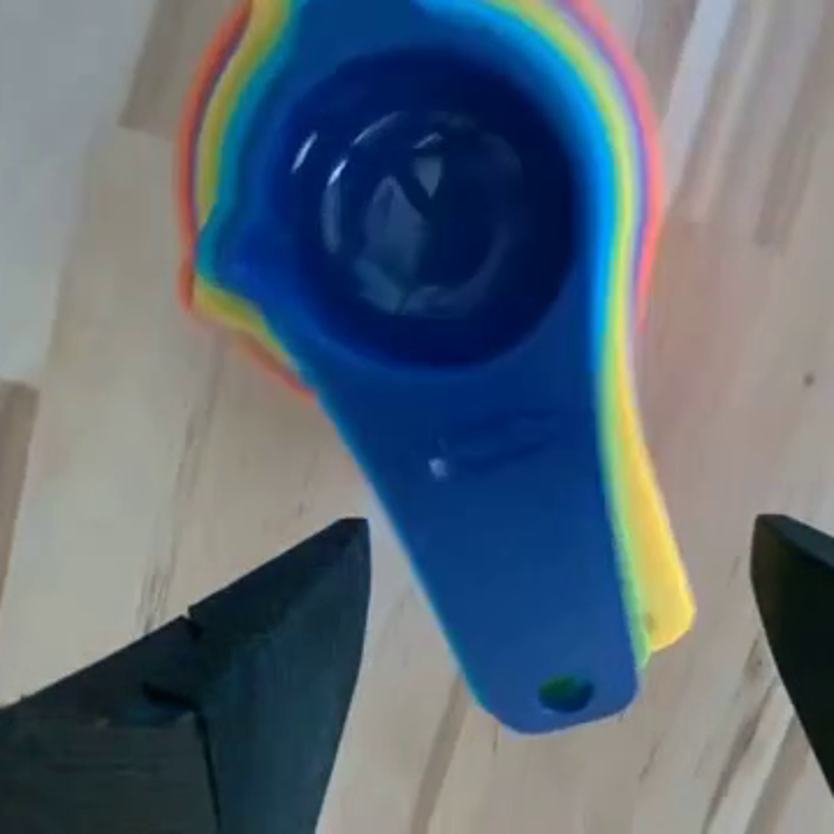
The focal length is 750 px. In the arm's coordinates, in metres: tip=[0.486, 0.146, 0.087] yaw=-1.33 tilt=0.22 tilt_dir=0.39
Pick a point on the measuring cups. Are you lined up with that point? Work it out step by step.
Measuring cups: pixel (427, 235)
Where the gripper would land: (563, 510)
Gap right in the image ~ -0.023 m
Gap up in the image ~ 0.046 m
Image right, in the arm's axes = (cos(yaw), sin(yaw)) = (cos(-1.33), sin(-1.33)) = (0.238, -0.971)
Image up, in the arm's axes = (-sin(yaw), cos(yaw)) = (0.971, 0.238)
Move = gap right * image right + gap up * image up = -0.023 * (0.238, -0.971) + 0.046 * (0.971, 0.238) = (0.039, 0.033) m
Target = tip + move = (0.486, 0.146) + (0.039, 0.033) = (0.525, 0.179) m
Distance to move = sqrt(0.039**2 + 0.033**2) = 0.051 m
Lined up (within 0.02 m)? 0.051 >= 0.02, so no
